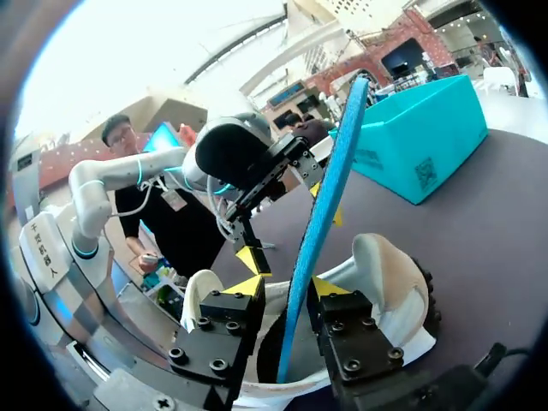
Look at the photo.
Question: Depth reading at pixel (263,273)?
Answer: ~17 cm.

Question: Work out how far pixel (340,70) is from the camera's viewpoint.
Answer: ~467 cm.

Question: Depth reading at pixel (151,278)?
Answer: ~152 cm.

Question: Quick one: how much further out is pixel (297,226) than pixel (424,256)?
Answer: ~32 cm.

